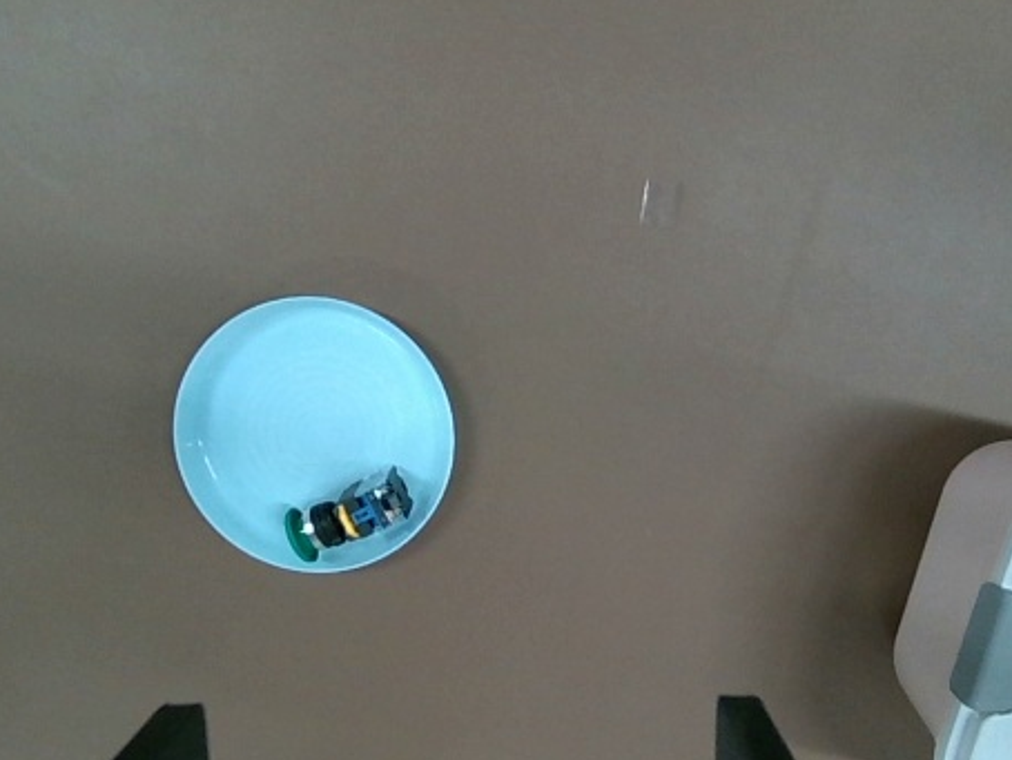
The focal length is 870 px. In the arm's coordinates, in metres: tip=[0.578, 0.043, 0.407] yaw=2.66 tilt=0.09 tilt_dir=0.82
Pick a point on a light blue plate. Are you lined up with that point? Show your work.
Light blue plate: pixel (308, 397)
Where the gripper would land: (521, 377)
Offset right in the image ~ -0.142 m
Offset up in the image ~ -0.012 m
Image right, in the arm's axes = (cos(yaw), sin(yaw)) = (cos(2.66), sin(2.66)) = (-0.886, 0.463)
Image up, in the arm's axes = (-sin(yaw), cos(yaw)) = (-0.463, -0.886)
Move = offset right * image right + offset up * image up = -0.142 * (-0.886, 0.463) + (-0.012) * (-0.463, -0.886) = (0.131, -0.055) m
Goal = tip + move = (0.578, 0.043) + (0.131, -0.055) = (0.709, -0.012) m
Distance to move = sqrt(0.131**2 + (-0.055)**2) = 0.142 m
Lined up (within 0.02 m)? 0.142 >= 0.02, so no
